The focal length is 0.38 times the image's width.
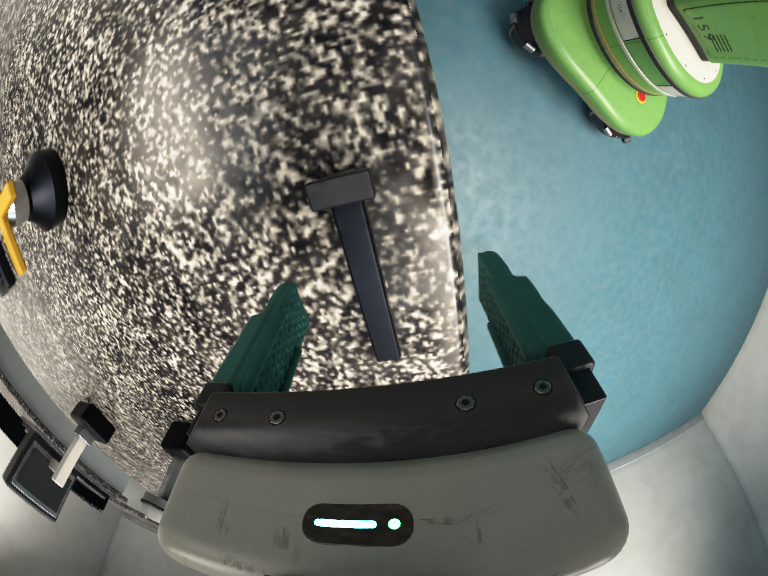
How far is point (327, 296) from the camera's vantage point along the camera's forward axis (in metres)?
0.251

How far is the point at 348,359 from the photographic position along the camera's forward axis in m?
0.287

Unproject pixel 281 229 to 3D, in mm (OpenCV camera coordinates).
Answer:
(-81, -46, 220)

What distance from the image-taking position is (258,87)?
164 millimetres

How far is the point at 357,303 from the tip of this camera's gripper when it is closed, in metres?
0.104

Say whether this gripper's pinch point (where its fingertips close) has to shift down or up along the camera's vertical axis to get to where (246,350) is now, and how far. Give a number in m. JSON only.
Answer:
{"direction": "down", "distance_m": 0.023}

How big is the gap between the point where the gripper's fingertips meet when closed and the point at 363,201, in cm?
7.6

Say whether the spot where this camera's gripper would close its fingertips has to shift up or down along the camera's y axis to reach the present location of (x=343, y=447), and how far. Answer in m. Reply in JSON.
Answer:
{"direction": "down", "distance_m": 0.031}

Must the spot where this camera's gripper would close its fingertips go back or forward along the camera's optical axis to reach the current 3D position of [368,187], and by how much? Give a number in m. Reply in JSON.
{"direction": "forward", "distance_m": 0.025}

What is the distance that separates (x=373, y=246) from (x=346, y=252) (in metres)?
0.020

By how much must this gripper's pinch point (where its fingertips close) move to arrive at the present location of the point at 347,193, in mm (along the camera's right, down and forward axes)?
(-25, -61, 27)

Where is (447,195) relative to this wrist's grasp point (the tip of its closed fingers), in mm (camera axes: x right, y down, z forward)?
(45, -69, 54)

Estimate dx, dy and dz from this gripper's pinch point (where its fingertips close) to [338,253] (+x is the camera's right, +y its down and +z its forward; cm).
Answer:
(-3.8, -2.8, 7.7)

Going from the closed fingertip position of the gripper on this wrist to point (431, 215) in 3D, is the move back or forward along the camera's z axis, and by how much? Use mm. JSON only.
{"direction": "forward", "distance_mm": 60}

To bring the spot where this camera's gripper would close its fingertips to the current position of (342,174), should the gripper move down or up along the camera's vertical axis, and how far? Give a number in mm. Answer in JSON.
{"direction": "up", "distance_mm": 73}

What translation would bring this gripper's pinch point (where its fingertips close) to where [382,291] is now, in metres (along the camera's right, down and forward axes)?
(-0.003, 0.002, 0.077)

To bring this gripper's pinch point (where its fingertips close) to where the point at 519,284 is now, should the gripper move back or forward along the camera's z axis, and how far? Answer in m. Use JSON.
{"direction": "back", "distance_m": 0.045}

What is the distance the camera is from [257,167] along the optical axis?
0.195m

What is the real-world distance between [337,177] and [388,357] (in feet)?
0.537

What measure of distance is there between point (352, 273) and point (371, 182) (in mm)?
73
